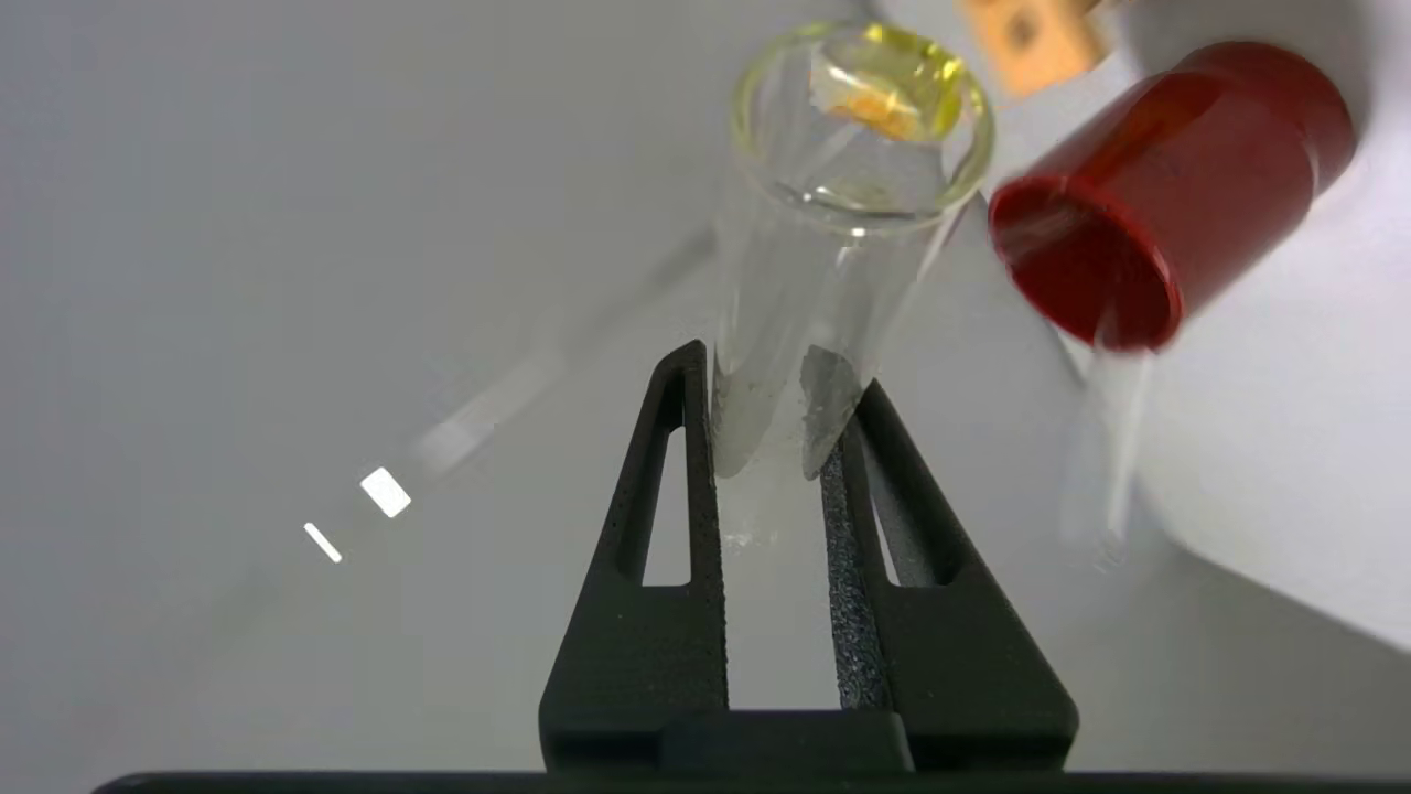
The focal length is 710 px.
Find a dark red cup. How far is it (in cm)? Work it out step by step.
Position in the image: (1149, 211)
Edge pixels: (1112, 102), (1242, 273)
Size in pixels = √((1242 - 1112)² + (273 - 102)²) = 215 px
Physical size ≈ 7.4 cm
Distance from the camera = focal length · physical size / size in pixels = 710 · 7.4 / 215 = 24.4 cm
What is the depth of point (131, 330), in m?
0.36
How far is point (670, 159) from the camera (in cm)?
40.1
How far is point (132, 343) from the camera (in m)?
0.36
